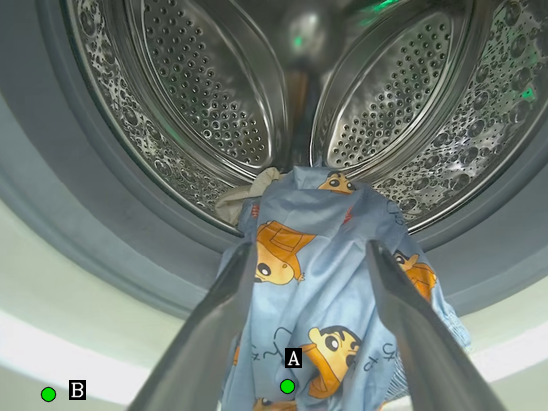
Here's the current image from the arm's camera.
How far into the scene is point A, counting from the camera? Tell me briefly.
Somewhere near 15 centimeters.
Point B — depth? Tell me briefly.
Roughly 16 centimeters from the viewpoint.
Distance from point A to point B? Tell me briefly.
Looks like 13 centimeters.
